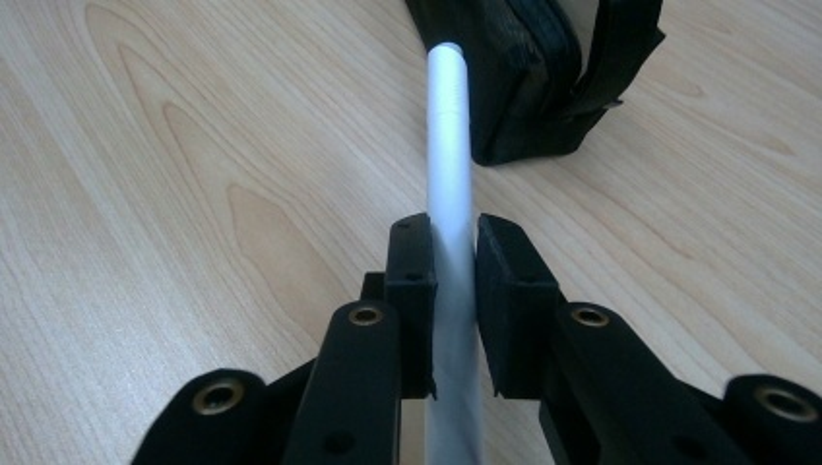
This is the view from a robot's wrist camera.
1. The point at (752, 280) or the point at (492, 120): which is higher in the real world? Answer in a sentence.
The point at (492, 120) is higher.
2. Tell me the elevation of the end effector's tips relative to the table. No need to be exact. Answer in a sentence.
I'd estimate 5 centimeters.
